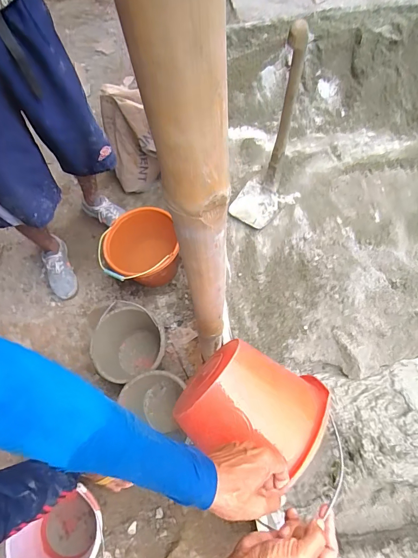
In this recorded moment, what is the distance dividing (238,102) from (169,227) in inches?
24.87

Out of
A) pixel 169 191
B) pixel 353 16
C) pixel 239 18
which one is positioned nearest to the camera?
pixel 169 191

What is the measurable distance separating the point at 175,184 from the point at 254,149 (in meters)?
1.318

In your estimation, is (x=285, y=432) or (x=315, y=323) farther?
(x=315, y=323)

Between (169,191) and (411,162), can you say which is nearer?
(169,191)

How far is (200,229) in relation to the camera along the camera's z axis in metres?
0.330

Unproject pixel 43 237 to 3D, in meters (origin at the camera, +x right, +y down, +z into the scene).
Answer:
(-0.592, -0.150, 1.237)

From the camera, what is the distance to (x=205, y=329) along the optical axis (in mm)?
701

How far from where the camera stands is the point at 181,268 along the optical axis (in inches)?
53.66

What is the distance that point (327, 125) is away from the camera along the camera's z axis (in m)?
1.552

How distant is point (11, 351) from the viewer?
303 mm

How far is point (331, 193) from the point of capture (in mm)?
1375

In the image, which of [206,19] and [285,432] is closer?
[206,19]

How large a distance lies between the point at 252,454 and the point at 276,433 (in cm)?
9.6

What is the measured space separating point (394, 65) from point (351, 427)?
151.2 centimetres

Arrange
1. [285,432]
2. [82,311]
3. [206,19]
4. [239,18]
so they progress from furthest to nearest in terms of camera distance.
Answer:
[239,18] → [82,311] → [285,432] → [206,19]

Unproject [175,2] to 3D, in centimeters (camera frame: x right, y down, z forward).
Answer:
(-1.5, -12.6, 15.8)

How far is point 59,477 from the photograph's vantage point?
81.8 cm

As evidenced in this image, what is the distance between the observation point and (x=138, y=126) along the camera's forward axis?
1204 millimetres

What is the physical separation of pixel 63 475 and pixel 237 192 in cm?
111.8

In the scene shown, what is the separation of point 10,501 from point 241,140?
56.27 inches

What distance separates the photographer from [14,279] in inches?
55.70

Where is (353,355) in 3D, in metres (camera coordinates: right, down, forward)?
(0.427, 0.226, 1.018)
